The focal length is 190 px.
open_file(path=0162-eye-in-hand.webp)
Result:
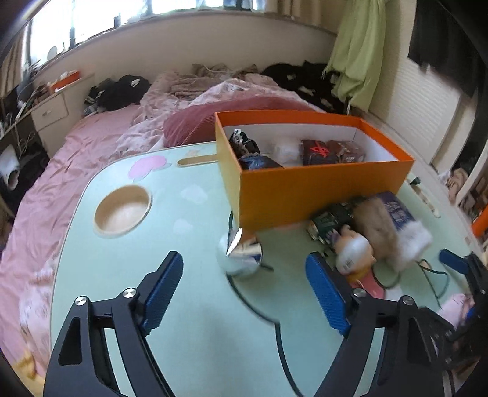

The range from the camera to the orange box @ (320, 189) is 15 centimeters.
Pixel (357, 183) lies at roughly 16 centimeters from the camera.
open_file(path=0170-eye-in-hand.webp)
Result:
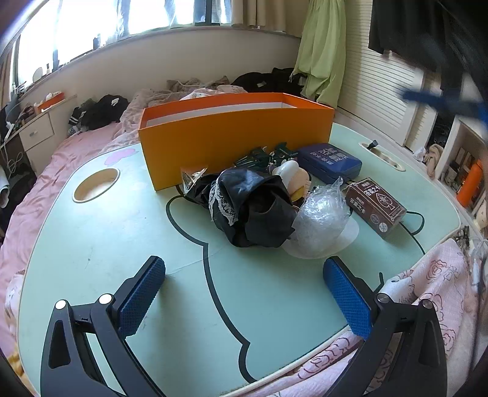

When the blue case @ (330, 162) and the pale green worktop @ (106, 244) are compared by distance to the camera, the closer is the pale green worktop.
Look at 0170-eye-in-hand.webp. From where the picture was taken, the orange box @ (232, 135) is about 17 centimeters away.
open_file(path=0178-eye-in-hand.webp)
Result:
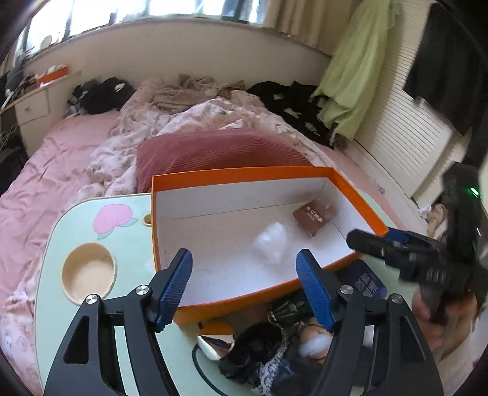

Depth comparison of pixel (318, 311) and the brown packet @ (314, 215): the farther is the brown packet @ (314, 215).
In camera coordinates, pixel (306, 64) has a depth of 105 centimeters.
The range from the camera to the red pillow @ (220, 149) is 29 centimeters.
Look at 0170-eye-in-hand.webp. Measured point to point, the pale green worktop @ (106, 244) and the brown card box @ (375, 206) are 23 centimeters apart.
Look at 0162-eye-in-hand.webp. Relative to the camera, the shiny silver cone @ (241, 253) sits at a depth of 12 centimeters.
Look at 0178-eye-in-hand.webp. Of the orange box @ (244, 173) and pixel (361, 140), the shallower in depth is the orange box @ (244, 173).
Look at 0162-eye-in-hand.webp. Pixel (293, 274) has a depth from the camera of 14 centimeters.
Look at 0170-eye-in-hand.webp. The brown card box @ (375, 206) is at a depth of 13 centimeters.
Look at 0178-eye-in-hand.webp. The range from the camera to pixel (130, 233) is 19 centimeters.
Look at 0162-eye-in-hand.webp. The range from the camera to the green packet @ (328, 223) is 15 centimeters.
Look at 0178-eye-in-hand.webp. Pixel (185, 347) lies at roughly 12 centimeters from the camera.
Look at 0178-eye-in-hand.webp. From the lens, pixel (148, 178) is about 28 centimeters away.
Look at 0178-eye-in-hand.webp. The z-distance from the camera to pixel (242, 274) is 18 centimeters.
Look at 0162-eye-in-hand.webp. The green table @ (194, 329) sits 11 centimeters from the camera.
